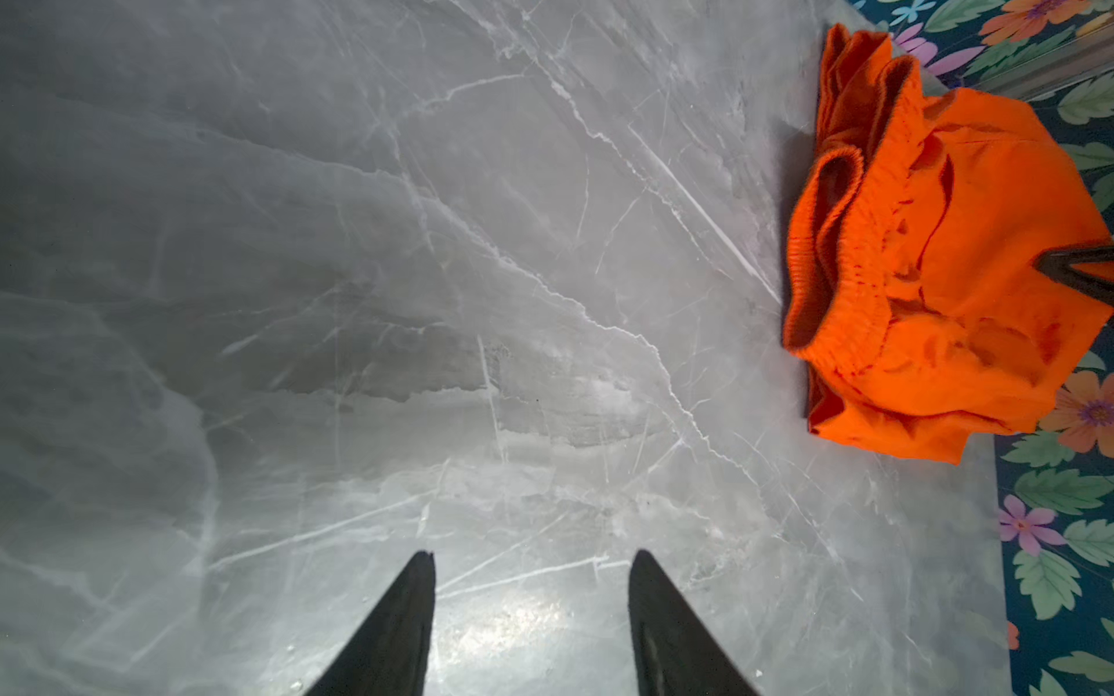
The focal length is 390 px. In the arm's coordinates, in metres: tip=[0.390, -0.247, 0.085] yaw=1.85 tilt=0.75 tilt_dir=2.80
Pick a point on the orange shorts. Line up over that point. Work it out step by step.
Orange shorts: pixel (941, 341)
Spot straight below the gripper: (447, 509)
Offset right in the picture ≈ 0.335 m
Offset up in the picture ≈ 0.077 m
Picture right, in the arm's axes = (cos(yaw), sin(yaw)) = (cos(1.85), sin(1.85)) = (-0.276, 0.961)
Picture up, in the arm's axes = (-sin(yaw), cos(yaw)) = (-0.961, -0.276)
Move = offset right × picture right + offset up × picture up = 0.335 × (-0.276, 0.961) + 0.077 × (-0.961, -0.276) = (-0.166, 0.301) m
New position = tip + move = (0.390, -0.247) + (-0.166, 0.301) = (0.224, 0.054) m
Length of the move = √((-0.166)² + 0.301²) = 0.344 m
Lined up before the move (within 0.02 m)? 0.344 ≥ 0.02, so no
